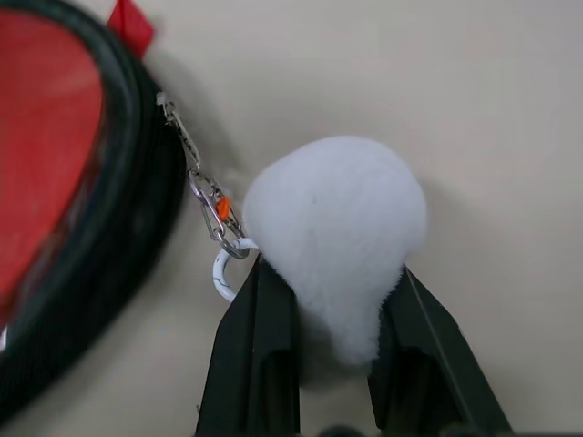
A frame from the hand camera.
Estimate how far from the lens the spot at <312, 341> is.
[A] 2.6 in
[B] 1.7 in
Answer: [A] 2.6 in
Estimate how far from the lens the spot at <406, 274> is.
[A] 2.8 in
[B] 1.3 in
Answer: [A] 2.8 in
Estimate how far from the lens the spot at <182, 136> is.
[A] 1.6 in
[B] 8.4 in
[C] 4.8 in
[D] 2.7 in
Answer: [C] 4.8 in
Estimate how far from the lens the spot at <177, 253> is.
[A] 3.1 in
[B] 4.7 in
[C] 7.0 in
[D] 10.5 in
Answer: [B] 4.7 in
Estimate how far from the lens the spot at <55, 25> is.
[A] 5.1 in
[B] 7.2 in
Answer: [A] 5.1 in
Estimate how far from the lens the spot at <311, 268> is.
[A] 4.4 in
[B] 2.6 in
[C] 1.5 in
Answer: [B] 2.6 in
